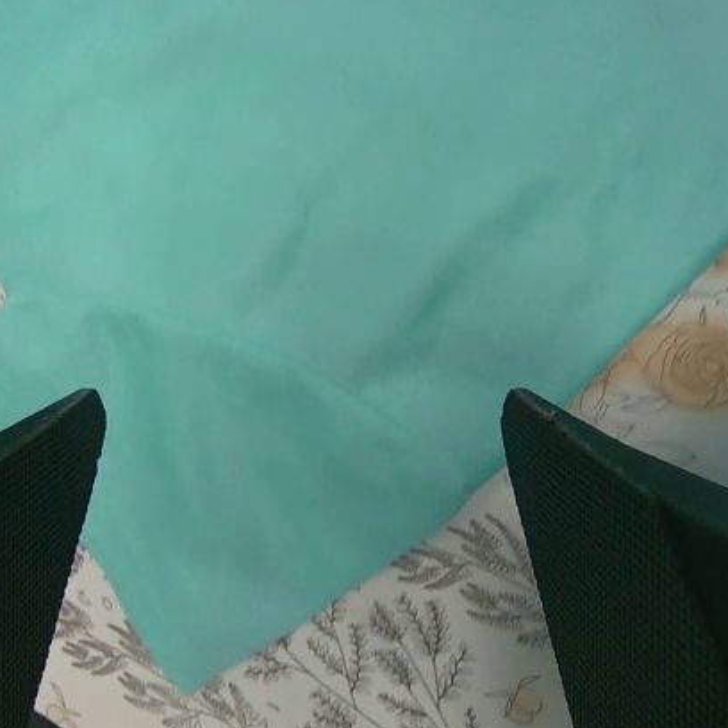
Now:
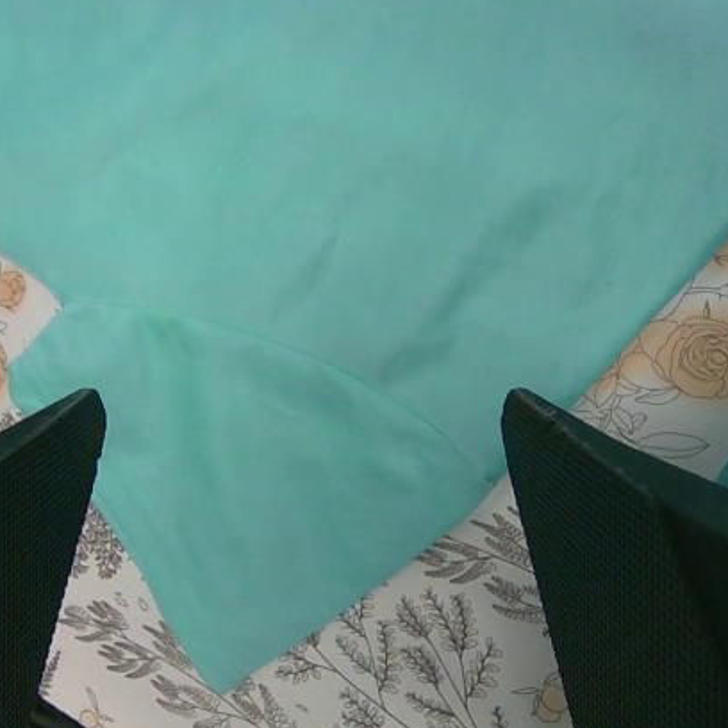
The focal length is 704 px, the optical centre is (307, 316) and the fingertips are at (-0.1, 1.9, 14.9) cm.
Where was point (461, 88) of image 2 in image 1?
[447, 63]
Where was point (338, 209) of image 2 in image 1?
[309, 196]
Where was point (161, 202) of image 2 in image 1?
[111, 183]
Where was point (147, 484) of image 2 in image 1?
[107, 485]
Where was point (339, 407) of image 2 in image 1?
[310, 410]
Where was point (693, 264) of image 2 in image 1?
[693, 269]
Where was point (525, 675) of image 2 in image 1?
[498, 678]
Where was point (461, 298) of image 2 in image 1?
[442, 298]
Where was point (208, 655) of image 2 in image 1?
[176, 655]
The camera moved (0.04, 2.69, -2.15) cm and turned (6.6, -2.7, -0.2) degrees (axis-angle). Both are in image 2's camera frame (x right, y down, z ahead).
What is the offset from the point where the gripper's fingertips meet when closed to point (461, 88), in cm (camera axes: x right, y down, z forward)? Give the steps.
Match in image 1: (447, 63)
Lens distortion: small
Corrected for the turn = (447, 63) rotated by (-6.6, 2.7, 0.2) degrees = (477, 150)
Shift in y = 150 - 88 = 62 px
Pixels from centre = 150 - 316 = -166 px
Depth = (focal length × move down - pixels from centre × move ahead) / shift = (704 × 2.69 - (-166) × (-2.15)) / 62 = (1893.76 - 356.9) / 62 = 1536.86 / 62 = 24.8 cm
Right of the camera = (x - centre x) × depth / focal length = (461 - 307) × 24.8 / 704 = 5.4 cm
Down from the camera = (y - centre y) × depth / focal length = (88 - 316) × 24.8 / 704 = -8.0 cm
From the fingertips = (right, down, depth) - fingertips = (5.4, -8.0, 24.8) - (-0.1, 1.9, 14.9) = (5.5, -9.9, 9.9) cm
Would closing now pinch that exact spot? no
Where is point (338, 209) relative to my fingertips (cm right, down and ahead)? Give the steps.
Match in image 1: (309, 196)
Lens distortion: small
Corrected for the turn = (309, 196) rotated by (-6.6, 2.7, 0.2) degrees = (342, 278)
Shift in y = 278 - 209 = 69 px
Pixels from centre = 278 - 316 = -38 px
Depth = (focal length × move down - pixels from centre × move ahead) / shift = (704 × 2.69 - (-38) × (-2.15)) / 69 = (1893.76 - 81.7) / 69 = 1812.06 / 69 = 26.3 cm
Right of the camera = (x - centre x) × depth / focal length = (338 - 307) × 26.3 / 704 = 1.2 cm
Down from the camera = (y - centre y) × depth / focal length = (209 - 316) × 26.3 / 704 = -4.0 cm
From the fingertips = (right, down, depth) - fingertips = (1.2, -4.0, 26.3) - (-0.1, 1.9, 14.9) = (1.3, -5.9, 11.4) cm
Would closing now pinch that exact spot? no
